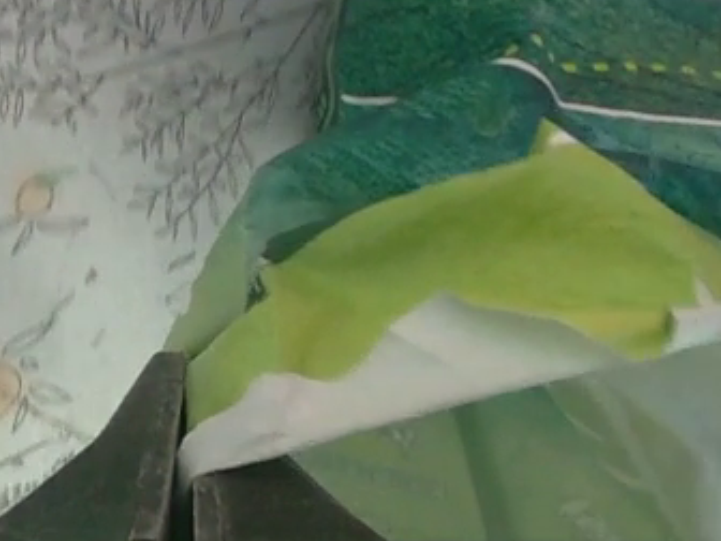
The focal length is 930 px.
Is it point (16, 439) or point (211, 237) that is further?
point (211, 237)

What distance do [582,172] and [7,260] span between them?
11.3 centimetres

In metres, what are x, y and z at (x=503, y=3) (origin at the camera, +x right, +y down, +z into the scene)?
(0.021, -0.041, 0.147)

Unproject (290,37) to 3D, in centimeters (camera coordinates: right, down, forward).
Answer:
(-1.7, -5.5, 21.6)

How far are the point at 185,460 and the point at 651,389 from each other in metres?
0.05

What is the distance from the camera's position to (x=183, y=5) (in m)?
0.19

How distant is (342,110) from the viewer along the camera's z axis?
155 millimetres

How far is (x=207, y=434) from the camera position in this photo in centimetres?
10.3

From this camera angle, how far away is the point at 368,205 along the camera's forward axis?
0.406 feet

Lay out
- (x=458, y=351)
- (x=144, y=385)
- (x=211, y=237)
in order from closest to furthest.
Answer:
(x=458, y=351) < (x=144, y=385) < (x=211, y=237)

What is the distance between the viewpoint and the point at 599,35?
0.15m

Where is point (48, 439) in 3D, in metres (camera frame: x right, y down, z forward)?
(-0.069, 0.037, 0.197)

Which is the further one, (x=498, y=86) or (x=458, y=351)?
(x=498, y=86)

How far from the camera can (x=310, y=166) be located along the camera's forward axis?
0.432ft

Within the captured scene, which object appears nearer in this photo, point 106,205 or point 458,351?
point 458,351

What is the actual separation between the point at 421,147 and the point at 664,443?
49 millimetres

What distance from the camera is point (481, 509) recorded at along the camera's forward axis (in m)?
0.12

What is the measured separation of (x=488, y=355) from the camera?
0.10m

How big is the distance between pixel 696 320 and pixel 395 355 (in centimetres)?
3.2

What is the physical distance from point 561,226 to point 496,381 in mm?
22

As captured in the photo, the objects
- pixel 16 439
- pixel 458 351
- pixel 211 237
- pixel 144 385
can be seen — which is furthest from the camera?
pixel 211 237

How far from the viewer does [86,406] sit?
0.663 ft

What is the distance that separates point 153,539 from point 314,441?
1.02 inches
